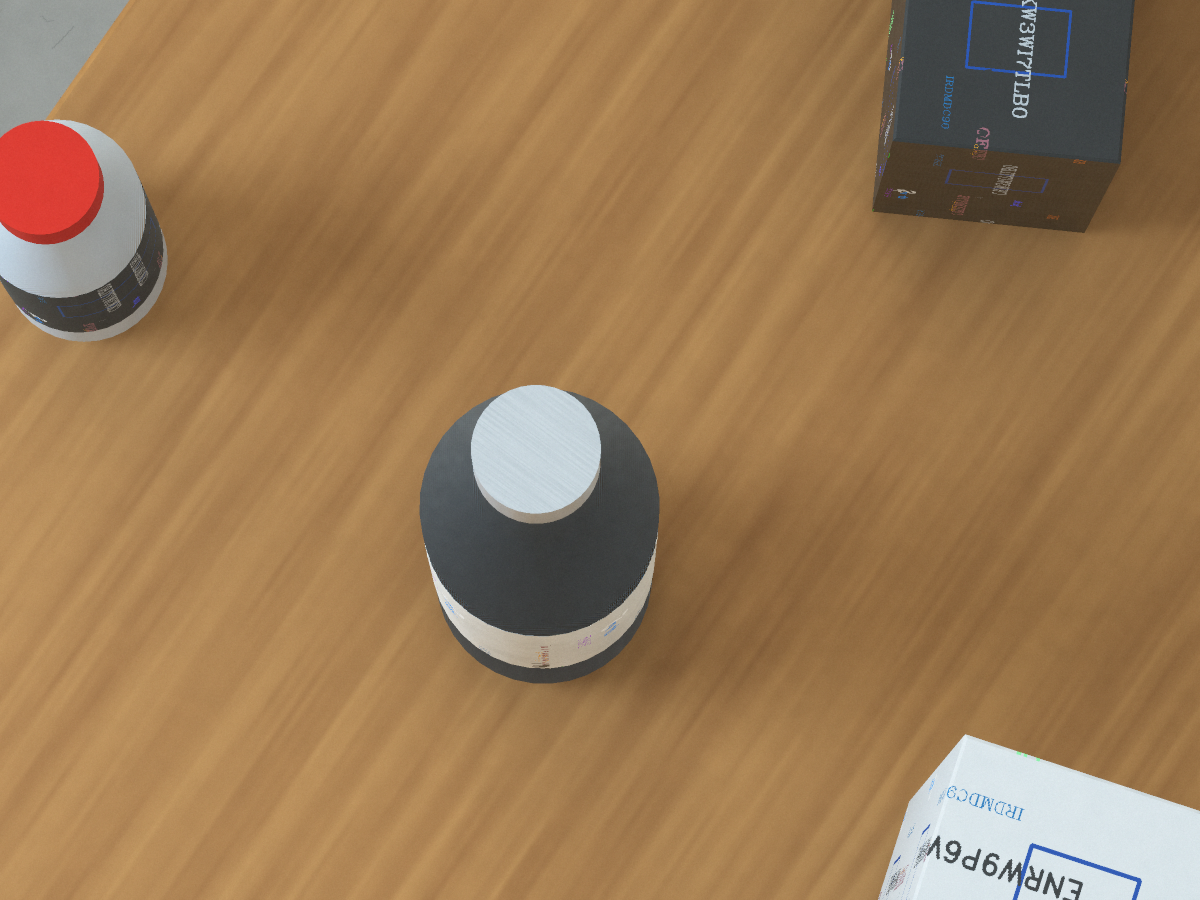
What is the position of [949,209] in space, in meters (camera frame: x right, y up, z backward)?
(0.097, 0.067, -1.337)

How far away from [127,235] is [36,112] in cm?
85.5

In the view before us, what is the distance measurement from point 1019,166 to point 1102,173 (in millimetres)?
22

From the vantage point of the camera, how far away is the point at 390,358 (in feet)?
4.41

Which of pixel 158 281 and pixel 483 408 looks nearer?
pixel 483 408

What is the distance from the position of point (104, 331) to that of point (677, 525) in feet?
0.55

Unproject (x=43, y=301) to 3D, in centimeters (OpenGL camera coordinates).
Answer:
(-14.9, 4.0, -128.6)

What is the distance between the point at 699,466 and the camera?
1.34 m

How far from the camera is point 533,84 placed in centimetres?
135.6

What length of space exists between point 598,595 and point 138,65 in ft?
0.84

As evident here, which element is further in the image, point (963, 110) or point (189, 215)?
point (189, 215)

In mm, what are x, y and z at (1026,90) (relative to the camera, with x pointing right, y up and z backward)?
(112, 94, -1261)

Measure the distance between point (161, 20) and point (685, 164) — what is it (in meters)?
0.15

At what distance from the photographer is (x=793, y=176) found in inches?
53.25

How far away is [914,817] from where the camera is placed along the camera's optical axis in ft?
4.13

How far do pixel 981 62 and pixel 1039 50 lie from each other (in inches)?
0.62

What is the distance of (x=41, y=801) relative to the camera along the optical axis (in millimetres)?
1325

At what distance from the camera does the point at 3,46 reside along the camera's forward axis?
2113 mm

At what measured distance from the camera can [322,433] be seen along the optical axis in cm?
134.1

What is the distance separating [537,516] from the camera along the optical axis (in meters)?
1.11
